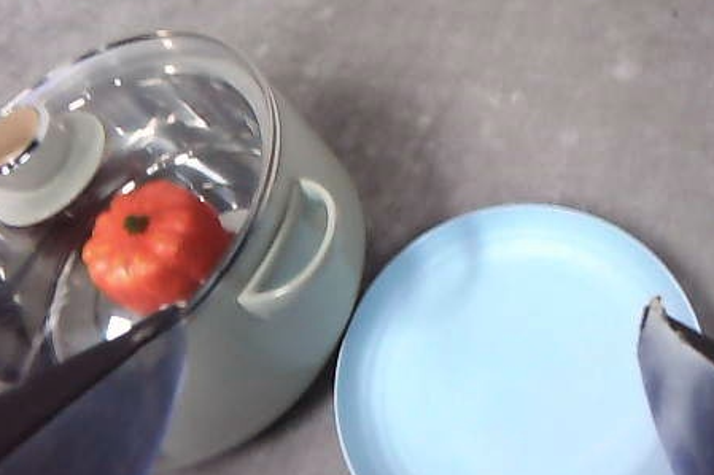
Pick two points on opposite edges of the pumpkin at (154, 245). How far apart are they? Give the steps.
Actual span ≈ 7.5 cm
Edge pixels: (105, 295), (200, 200)
Apparent span = √((200 − 105)² + (295 − 200)²) = 134 px
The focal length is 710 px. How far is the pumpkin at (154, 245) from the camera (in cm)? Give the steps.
Distance = focal length × actual span ÷ apparent span = 710 × 7.5 ÷ 134 = 39.7 cm
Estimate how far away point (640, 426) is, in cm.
36.4
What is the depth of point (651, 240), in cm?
41.6
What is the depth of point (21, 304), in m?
0.43
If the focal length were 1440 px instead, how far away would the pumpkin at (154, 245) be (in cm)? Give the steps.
Distance = focal length × actual span ÷ apparent span = 1440 × 7.5 ÷ 134 = 80.6 cm
